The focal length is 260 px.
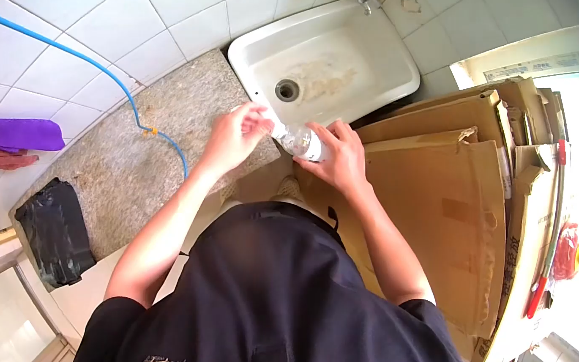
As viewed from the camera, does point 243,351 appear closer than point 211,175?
Yes

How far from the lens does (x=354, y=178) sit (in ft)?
1.531

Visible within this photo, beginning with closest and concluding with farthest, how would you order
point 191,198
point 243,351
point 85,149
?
point 243,351 < point 191,198 < point 85,149

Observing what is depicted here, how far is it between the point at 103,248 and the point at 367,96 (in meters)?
1.141

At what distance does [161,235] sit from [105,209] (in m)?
0.514

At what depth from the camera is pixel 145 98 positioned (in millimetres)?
676

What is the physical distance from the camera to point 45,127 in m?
0.400

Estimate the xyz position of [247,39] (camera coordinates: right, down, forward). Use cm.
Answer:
(-10.9, -43.8, 70.0)

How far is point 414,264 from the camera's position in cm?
41.8

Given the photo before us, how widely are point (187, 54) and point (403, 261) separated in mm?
746

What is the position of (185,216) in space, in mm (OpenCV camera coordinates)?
(-165, 56, 388)

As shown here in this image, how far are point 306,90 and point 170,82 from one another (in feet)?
1.610

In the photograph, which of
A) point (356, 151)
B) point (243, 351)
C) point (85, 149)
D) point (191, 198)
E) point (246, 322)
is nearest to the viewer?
point (243, 351)

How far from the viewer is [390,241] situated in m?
0.437

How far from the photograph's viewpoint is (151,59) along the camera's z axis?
55.5 cm

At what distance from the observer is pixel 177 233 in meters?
0.375

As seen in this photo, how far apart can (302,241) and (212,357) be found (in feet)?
0.750

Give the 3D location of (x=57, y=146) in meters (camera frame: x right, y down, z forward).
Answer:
(-0.565, -0.109, 0.445)

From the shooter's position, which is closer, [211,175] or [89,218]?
[211,175]

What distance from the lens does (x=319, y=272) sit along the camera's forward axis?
314 millimetres

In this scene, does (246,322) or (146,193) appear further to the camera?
(146,193)

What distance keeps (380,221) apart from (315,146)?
0.598ft

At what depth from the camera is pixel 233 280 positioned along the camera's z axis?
11.34 inches
